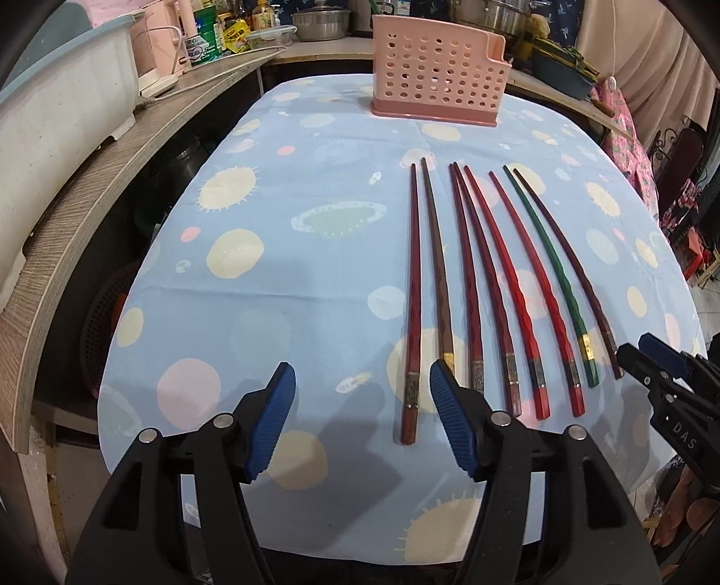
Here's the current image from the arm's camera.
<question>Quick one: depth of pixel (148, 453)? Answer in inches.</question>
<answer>About 2.0 inches from the camera.</answer>
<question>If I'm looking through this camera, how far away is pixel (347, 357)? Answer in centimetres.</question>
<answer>The camera is 15.7 centimetres from pixel (347, 357).</answer>
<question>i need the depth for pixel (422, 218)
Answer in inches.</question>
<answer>I'd estimate 8.4 inches.</answer>
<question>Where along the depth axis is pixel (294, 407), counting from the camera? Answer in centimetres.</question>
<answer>Depth: 14.1 centimetres.</answer>
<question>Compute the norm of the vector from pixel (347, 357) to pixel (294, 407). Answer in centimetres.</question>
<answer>Just about 4.2 centimetres.</answer>
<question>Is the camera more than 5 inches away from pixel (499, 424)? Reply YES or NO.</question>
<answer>NO</answer>
